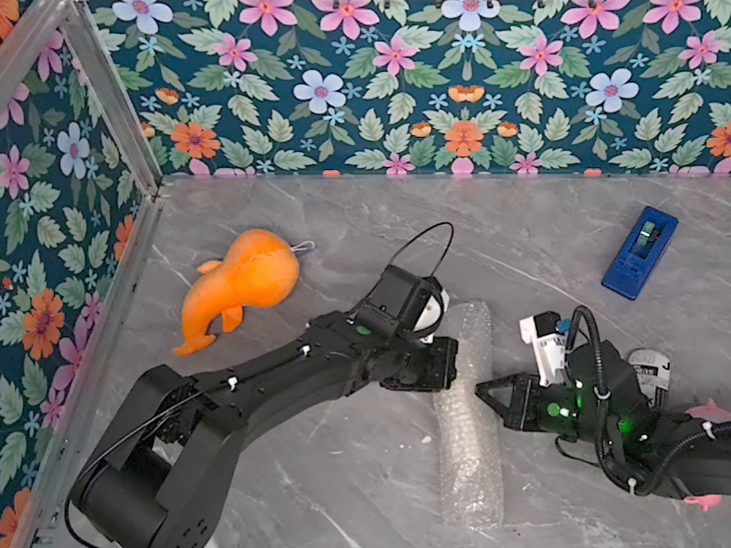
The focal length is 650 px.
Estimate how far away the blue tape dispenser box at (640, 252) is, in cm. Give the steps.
Edges: (617, 293), (663, 210)
Physical size ≈ 16.5 cm
Size in the image = √((663 − 617)² + (293 − 210)²) = 95 px
Depth = focal length × physical size / size in the image = 650 × 16.5 / 95 = 112.9 cm
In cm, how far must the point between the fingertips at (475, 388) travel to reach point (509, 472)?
13.0
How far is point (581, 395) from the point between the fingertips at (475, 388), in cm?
19.3
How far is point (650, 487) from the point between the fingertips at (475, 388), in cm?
26.1
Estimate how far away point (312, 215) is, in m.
1.174
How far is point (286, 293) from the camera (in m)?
1.025
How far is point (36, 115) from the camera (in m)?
0.936
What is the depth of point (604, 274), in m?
1.084
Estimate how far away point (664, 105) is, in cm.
114.6
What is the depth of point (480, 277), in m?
1.103
